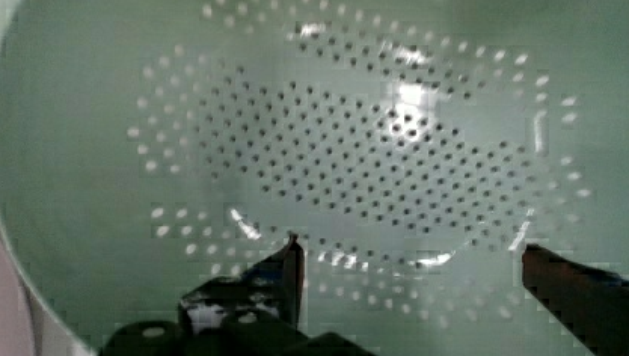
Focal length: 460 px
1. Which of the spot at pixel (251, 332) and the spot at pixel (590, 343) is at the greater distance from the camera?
The spot at pixel (590, 343)
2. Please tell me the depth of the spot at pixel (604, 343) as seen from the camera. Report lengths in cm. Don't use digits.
Twelve centimetres
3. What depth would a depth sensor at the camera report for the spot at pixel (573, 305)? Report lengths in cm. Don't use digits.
Fourteen centimetres
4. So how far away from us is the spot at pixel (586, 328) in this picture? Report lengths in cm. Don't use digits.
Thirteen centimetres
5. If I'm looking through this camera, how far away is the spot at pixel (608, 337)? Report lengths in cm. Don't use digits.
Twelve centimetres
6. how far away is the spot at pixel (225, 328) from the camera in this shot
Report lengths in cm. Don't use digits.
Ten centimetres
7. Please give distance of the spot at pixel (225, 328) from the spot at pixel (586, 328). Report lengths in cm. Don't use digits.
Ten centimetres
